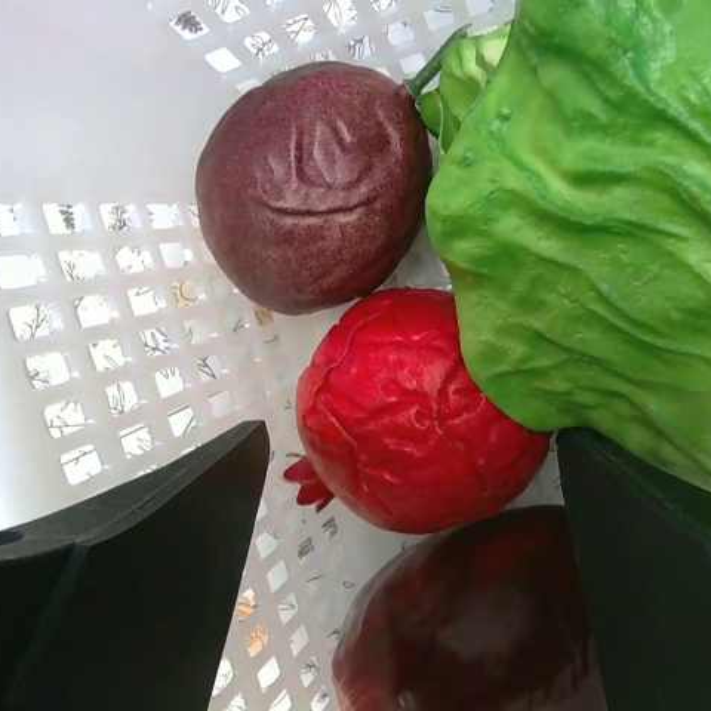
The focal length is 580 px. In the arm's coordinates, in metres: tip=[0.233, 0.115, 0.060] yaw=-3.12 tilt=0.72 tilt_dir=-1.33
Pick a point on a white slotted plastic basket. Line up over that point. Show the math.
White slotted plastic basket: at (101, 351)
Spot straight below the gripper: (411, 436)
Error right in the picture ≈ -0.063 m
Error up in the picture ≈ 0.025 m
Picture right, in the arm's axes = (cos(yaw), sin(yaw)) = (cos(-3.12), sin(-3.12)) = (-1.000, -0.022)
Picture up, in the arm's axes = (-sin(yaw), cos(yaw)) = (0.022, -1.000)
Move = error right * picture right + error up * picture up = -0.063 * (-1.000, -0.022) + 0.025 * (0.022, -1.000) = (0.064, -0.024) m
Goal = tip + move = (0.233, 0.115) + (0.064, -0.024) = (0.297, 0.091) m
Distance to move = sqrt(0.064^2 + (-0.024)^2) = 0.068 m
Lined up already (within 0.02 m)? 0.068 >= 0.02, so no
